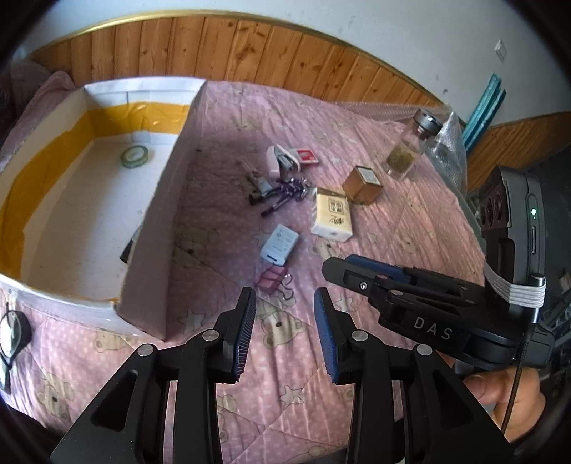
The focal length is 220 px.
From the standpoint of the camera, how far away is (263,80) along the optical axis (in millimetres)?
540

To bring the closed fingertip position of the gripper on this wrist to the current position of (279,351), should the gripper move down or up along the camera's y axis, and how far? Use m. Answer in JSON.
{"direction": "down", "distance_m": 0.080}

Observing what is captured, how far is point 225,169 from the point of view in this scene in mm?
317

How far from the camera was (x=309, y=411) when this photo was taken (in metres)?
0.170

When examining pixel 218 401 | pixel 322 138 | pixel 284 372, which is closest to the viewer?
pixel 218 401

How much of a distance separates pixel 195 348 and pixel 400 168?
543 millimetres

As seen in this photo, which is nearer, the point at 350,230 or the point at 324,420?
the point at 324,420

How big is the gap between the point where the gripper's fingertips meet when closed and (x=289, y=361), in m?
0.113

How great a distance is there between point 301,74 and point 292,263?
1.939 feet

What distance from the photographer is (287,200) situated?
0.317m

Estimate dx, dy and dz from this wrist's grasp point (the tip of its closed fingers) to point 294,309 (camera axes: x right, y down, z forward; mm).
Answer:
(14, 45, 102)

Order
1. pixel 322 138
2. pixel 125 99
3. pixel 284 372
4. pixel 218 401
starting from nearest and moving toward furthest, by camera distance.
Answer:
pixel 218 401 → pixel 284 372 → pixel 125 99 → pixel 322 138

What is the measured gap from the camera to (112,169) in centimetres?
25.2

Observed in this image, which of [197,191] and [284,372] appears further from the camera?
[197,191]

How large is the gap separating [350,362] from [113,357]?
0.704 feet

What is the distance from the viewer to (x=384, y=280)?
11.9 cm

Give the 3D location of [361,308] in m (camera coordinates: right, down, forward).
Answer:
(0.100, 0.092, 0.256)

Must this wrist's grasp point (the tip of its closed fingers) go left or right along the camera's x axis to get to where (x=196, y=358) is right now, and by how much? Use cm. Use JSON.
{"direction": "left", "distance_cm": 3.0}

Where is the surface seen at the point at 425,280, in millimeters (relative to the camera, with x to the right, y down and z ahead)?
(116, 35, 150)

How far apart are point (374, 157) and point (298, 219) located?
1.091ft

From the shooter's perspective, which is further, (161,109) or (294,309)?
(161,109)

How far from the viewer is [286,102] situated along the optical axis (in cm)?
52.9

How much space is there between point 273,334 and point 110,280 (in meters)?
0.187

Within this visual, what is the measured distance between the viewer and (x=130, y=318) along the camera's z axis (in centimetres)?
9.2

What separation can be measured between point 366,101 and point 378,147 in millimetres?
244

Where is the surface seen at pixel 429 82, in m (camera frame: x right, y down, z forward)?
(0.559, -0.585, 0.537)

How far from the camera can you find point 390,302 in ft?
0.311
